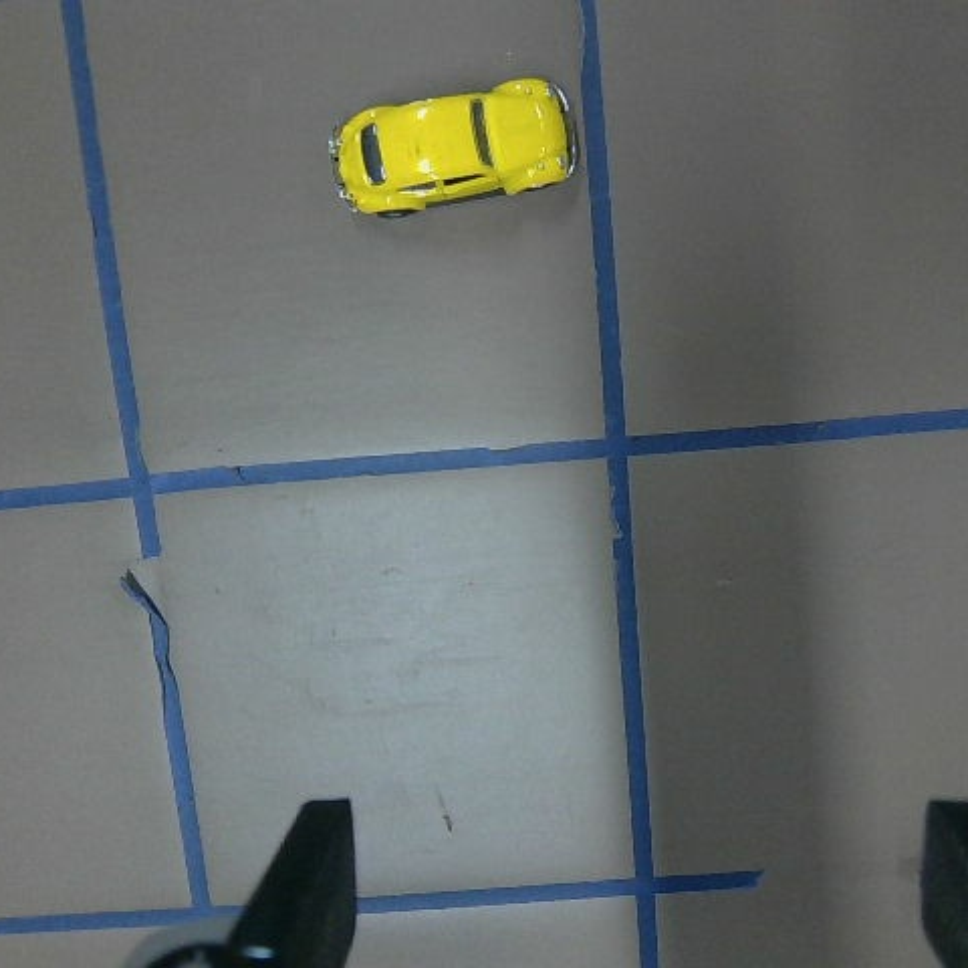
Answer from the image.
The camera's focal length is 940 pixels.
Along the approach vector, what's the offset from the TCP to the car?
1) 0.277 metres 2) 0.553 metres

1

is the car left of the jaws
1) No 2) Yes

2

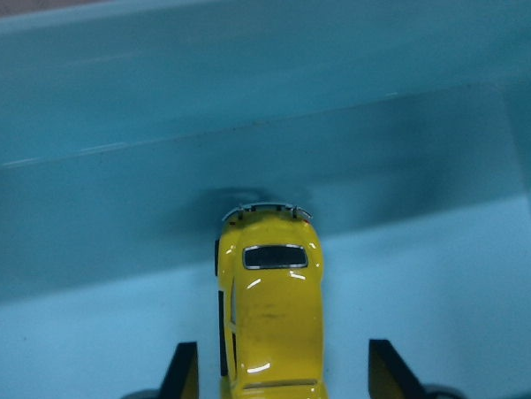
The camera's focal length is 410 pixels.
Along the approach vector, what's the offset from the TCP to the car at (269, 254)?

0.011 metres

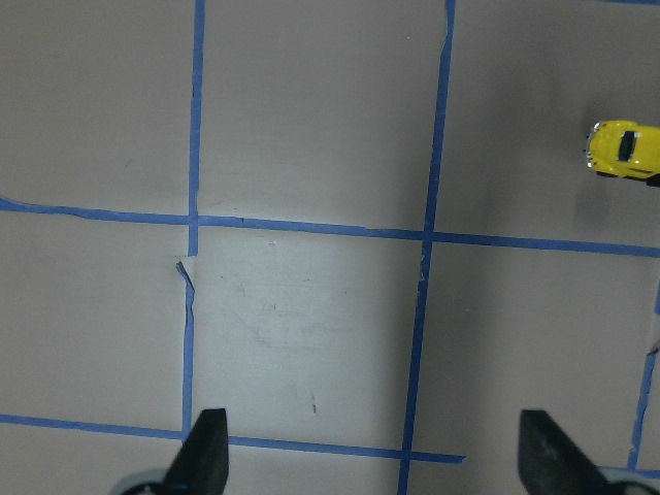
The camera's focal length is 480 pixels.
Along the approach vector, what's the offset from the TCP to the car?
1) 0.024 metres 2) 0.118 metres 3) 0.261 metres 4) 0.054 metres

3

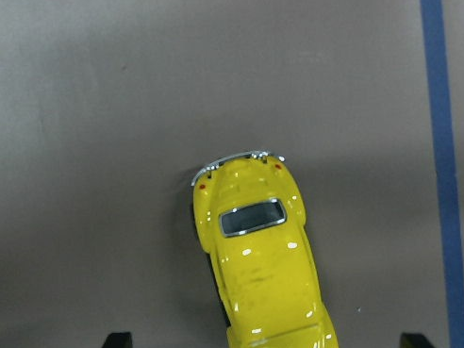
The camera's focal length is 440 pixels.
Along the approach vector, what's the offset from the TCP to the car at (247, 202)?

0.020 metres

